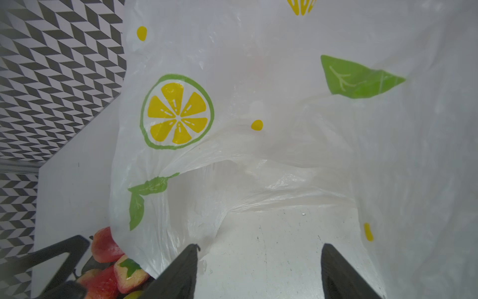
**Would a 0.04 meters slot accommodate the lemon near column 176, row 110 widthwise?
[A] Yes [B] No**
[B] No

**Depth to the lemon near column 176, row 110, please.
[A] 0.148 meters [B] 0.075 meters**
[A] 0.148 meters

